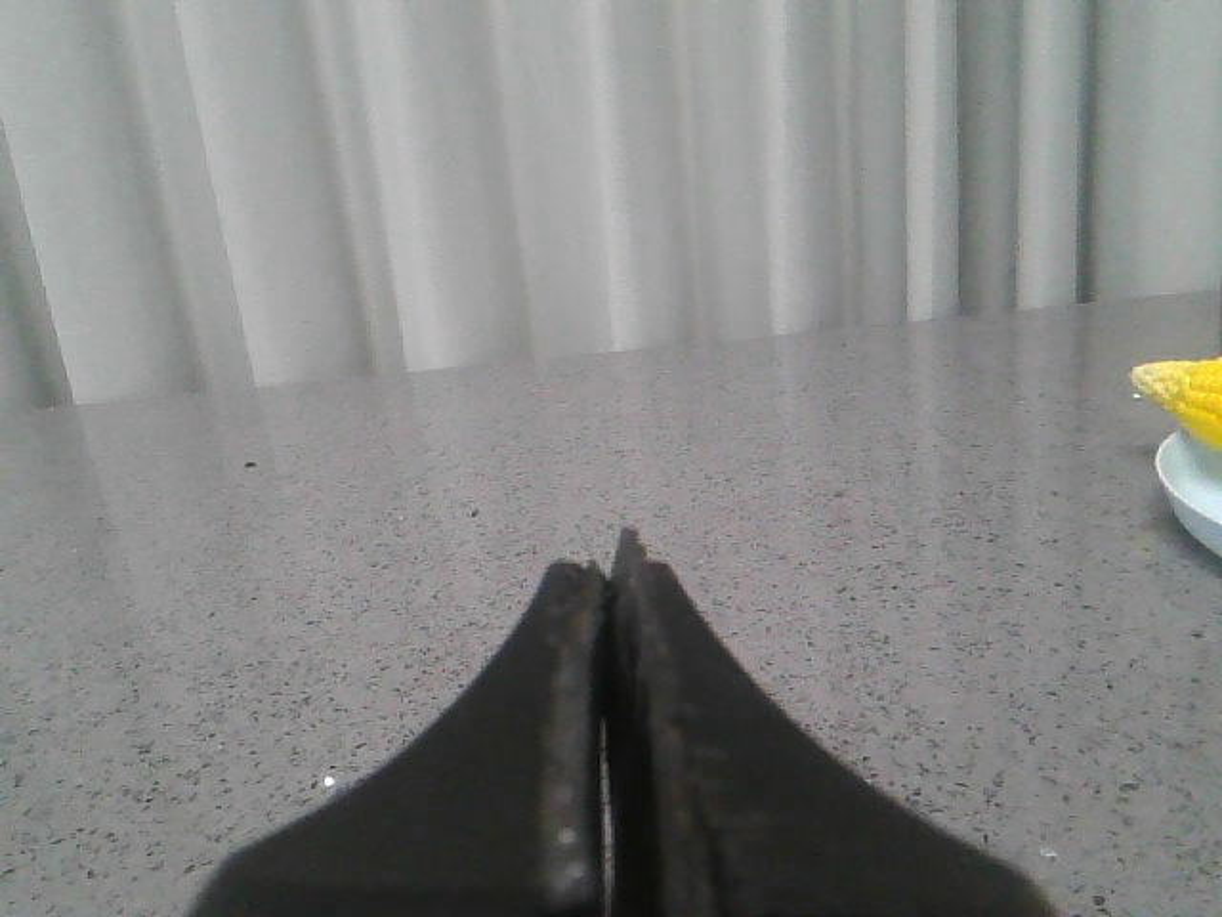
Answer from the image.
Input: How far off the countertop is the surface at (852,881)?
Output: 12.7 cm
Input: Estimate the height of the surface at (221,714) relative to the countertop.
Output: 0.0 cm
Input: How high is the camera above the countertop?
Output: 17.3 cm
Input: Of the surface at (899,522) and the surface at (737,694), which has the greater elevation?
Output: the surface at (737,694)
